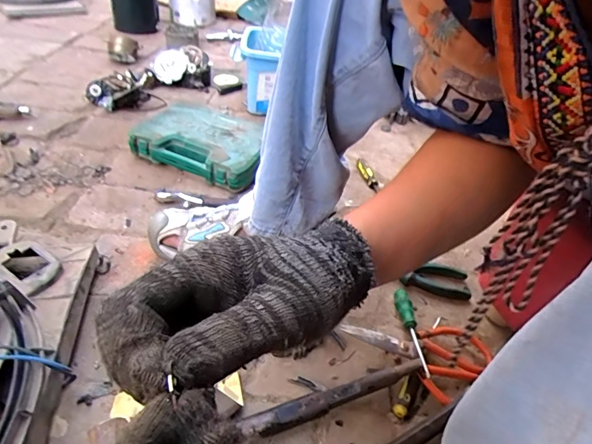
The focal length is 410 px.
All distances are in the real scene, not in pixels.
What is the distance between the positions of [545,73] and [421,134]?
2.752 ft

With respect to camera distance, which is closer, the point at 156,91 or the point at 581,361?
the point at 581,361

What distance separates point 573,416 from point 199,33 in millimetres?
1415

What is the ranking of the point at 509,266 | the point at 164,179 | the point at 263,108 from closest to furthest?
the point at 509,266 < the point at 164,179 < the point at 263,108

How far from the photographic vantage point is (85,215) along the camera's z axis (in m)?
0.661

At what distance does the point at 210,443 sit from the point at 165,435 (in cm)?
1.5

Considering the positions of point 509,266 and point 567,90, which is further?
point 509,266

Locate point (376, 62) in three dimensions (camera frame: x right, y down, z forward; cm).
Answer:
(6.9, -13.8, 34.7)

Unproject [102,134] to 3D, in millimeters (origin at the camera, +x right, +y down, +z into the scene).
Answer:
(-414, -188, 857)

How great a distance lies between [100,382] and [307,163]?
33.7 centimetres

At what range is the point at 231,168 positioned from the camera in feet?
2.330

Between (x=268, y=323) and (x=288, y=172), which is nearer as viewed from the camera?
(x=268, y=323)

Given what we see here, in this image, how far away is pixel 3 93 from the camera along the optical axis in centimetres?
94.3

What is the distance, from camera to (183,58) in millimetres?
1054

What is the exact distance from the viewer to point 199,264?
7.63 inches

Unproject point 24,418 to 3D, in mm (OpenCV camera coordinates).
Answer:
(-242, 175, 367)

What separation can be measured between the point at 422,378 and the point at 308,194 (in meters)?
0.261

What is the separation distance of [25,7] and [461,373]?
65.73 inches

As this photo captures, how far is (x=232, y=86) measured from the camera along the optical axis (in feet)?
3.542

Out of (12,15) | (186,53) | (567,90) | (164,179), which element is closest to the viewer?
(567,90)

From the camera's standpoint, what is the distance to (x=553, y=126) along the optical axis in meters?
0.220

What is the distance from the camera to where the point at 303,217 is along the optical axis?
51.4 centimetres

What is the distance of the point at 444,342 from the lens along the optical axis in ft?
1.883
